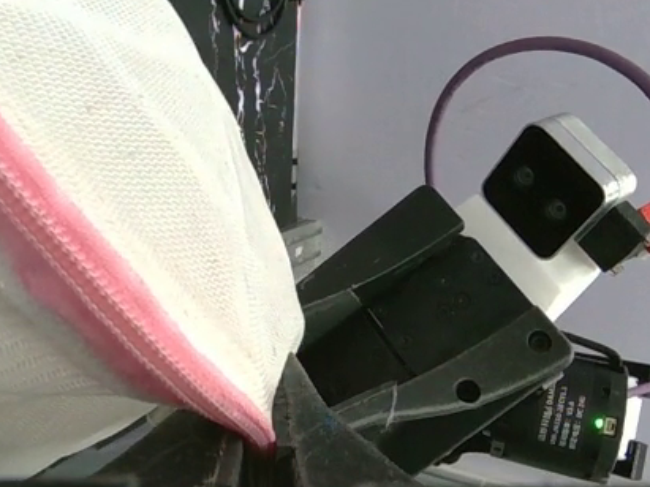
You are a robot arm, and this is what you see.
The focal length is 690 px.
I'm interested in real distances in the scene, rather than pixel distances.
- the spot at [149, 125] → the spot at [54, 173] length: 2.4cm
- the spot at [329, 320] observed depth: 24.0cm
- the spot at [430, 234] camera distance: 25.6cm
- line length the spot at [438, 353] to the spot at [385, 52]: 58.1cm
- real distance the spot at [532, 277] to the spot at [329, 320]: 8.6cm
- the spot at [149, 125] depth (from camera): 11.2cm
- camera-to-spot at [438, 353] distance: 24.9cm
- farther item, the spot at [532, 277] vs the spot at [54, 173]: The spot at [532, 277]
